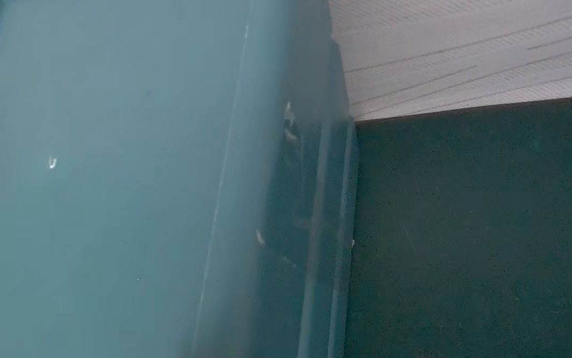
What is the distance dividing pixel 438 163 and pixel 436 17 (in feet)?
0.369

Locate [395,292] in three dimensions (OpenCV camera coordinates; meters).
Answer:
(0.082, 0.084, 0.300)

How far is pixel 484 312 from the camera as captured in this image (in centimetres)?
28.3

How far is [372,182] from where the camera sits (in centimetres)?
33.7

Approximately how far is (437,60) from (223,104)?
214mm

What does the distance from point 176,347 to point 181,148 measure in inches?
2.41

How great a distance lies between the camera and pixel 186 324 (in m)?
0.098

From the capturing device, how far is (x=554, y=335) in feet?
0.891

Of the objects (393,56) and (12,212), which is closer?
(12,212)

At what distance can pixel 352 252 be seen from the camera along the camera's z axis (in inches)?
12.53

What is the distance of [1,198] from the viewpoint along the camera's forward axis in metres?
0.142

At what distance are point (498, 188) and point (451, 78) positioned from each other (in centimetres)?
8.5

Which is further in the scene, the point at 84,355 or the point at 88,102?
the point at 88,102

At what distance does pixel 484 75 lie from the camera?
30.6 cm

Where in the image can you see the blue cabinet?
(80, 180)

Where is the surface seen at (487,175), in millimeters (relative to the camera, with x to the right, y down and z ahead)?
(149, 0, 319)

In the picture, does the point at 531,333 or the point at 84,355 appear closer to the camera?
the point at 84,355

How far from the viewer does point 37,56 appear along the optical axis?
17.1cm
